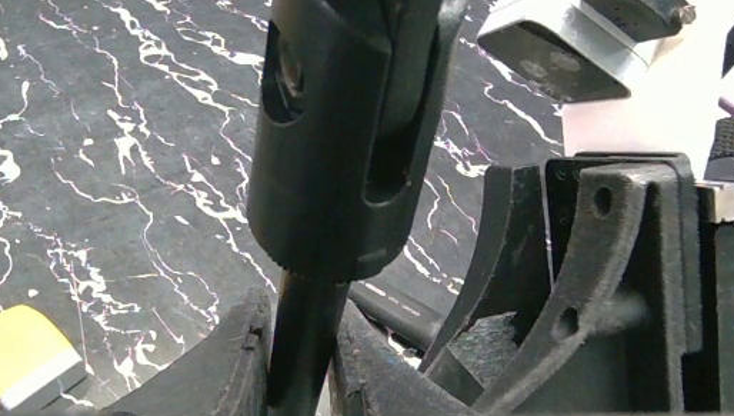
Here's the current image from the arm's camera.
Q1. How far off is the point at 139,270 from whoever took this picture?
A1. 370 mm

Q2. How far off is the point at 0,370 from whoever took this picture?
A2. 289 mm

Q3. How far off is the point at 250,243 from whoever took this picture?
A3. 405 mm

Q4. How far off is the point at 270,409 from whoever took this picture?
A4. 123 mm

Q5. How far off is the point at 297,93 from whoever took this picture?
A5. 81 mm

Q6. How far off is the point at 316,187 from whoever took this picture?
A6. 86 mm

